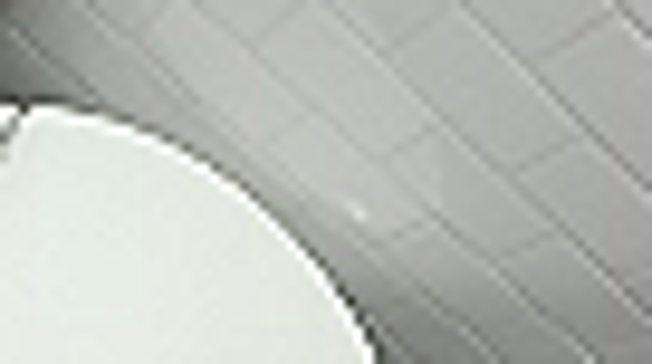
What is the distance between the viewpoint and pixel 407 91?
0.719 meters

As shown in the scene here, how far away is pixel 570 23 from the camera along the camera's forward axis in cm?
65.4

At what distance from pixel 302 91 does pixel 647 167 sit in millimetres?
279

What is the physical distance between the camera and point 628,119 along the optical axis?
69.8cm

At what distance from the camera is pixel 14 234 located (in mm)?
628

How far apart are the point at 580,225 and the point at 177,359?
1.197ft

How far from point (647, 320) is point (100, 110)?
21.57 inches

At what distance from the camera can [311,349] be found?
0.782 metres

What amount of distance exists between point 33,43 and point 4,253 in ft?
0.763

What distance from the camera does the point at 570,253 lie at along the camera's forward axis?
2.633 feet

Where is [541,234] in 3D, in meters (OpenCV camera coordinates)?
(0.187, 0.049, 0.793)

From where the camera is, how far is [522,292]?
2.786 ft

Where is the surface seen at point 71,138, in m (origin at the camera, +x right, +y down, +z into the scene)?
(-0.213, -0.037, 0.706)

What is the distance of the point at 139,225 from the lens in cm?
71.2

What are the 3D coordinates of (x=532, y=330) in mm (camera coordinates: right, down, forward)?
(202, 150, 882)

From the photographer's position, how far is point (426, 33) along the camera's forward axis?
680 mm

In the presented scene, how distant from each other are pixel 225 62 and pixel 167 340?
23.9 centimetres
